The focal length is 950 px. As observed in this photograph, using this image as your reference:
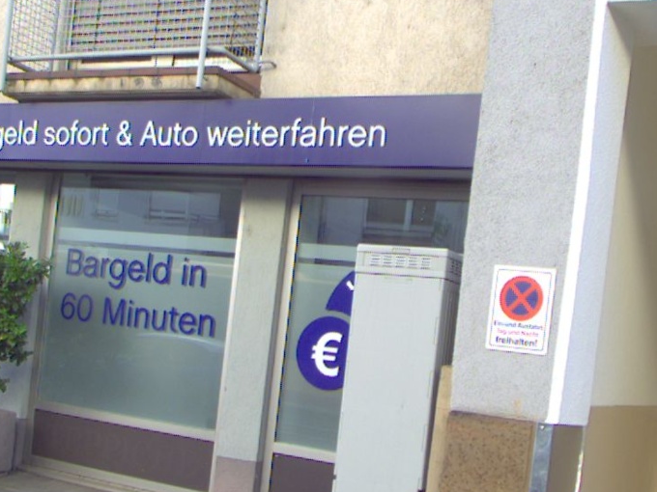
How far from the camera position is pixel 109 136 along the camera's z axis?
704 cm

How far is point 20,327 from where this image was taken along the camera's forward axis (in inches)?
281

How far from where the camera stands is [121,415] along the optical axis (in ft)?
24.2

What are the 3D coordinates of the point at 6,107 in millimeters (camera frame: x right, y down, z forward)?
(-2537, -1035, 7519)

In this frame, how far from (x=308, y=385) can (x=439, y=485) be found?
2208 mm

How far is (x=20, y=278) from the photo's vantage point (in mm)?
7150

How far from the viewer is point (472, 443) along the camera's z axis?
4.65 m

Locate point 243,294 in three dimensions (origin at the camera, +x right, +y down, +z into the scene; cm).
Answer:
(-63, 35, 697)

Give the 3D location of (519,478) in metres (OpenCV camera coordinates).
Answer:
(0.91, 1.07, 4.53)

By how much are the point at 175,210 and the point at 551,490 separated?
6.42 metres

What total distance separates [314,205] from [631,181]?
237 centimetres

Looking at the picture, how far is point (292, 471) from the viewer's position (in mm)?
6711

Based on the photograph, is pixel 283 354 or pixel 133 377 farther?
pixel 133 377

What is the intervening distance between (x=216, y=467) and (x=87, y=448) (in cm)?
130

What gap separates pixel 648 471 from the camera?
787cm

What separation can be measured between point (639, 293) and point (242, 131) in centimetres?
285

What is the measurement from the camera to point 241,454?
6.76m

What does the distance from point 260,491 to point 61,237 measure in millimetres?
2782

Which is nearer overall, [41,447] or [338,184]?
[338,184]

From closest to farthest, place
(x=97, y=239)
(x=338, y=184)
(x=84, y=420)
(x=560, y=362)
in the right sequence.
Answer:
(x=560, y=362) < (x=338, y=184) < (x=84, y=420) < (x=97, y=239)

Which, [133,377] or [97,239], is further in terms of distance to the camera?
[133,377]

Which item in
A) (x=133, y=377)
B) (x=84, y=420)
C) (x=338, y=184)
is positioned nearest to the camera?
(x=338, y=184)

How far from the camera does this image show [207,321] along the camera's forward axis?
7.18 meters
